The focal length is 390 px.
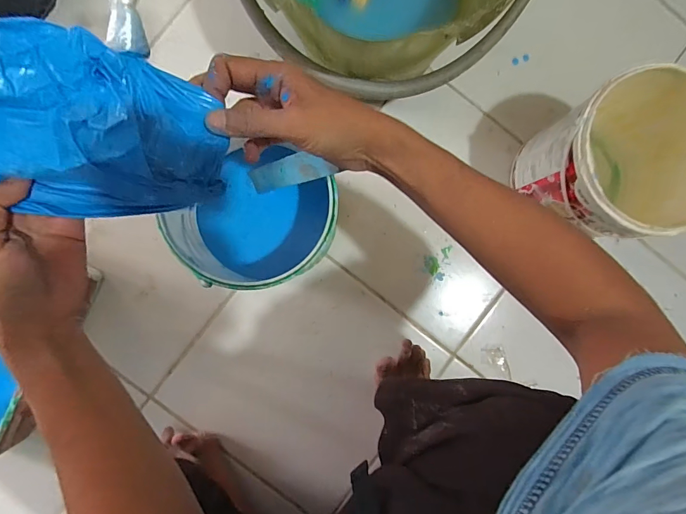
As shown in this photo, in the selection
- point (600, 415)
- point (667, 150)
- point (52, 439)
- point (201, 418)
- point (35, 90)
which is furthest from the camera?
point (201, 418)

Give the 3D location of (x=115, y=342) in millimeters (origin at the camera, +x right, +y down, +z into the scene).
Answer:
(-324, 122, 578)

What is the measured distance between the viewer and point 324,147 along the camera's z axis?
26.8 centimetres

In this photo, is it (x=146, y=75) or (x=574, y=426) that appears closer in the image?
(x=574, y=426)

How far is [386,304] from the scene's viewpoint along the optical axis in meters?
0.58

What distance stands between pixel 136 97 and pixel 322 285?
38.2 centimetres

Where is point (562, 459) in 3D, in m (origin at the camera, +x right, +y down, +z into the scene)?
(0.105, 0.097, 0.181)

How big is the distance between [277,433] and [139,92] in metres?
0.50

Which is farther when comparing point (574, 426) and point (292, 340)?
point (292, 340)

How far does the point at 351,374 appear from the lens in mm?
570

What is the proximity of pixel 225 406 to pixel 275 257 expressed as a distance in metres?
0.25

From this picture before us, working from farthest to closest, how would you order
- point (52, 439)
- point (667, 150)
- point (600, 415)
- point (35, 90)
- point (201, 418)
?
point (201, 418)
point (667, 150)
point (52, 439)
point (35, 90)
point (600, 415)

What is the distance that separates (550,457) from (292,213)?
39.5 cm

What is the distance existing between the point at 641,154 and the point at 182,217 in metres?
0.62

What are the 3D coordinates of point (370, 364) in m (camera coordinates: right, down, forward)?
(0.041, 0.157, 0.568)

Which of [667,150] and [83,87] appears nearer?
[83,87]

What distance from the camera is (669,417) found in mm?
168

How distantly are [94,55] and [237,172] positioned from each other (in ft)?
0.88

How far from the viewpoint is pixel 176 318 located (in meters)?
0.59

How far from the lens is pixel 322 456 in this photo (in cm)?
57.1

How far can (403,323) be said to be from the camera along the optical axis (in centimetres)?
58.0

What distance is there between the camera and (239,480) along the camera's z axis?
569 mm

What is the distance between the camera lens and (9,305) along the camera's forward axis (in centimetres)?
26.6
